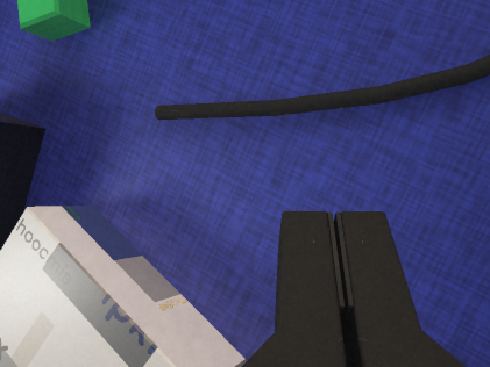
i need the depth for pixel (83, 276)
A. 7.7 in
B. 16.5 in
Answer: A.
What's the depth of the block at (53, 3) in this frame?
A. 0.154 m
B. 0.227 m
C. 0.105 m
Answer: B.
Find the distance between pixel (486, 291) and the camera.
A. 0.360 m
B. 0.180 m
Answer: B.
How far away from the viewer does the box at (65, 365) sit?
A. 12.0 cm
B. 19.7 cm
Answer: B.
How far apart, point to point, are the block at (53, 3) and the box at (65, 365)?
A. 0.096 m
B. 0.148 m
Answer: B.
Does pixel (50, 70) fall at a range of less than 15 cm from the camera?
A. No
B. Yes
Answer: A.
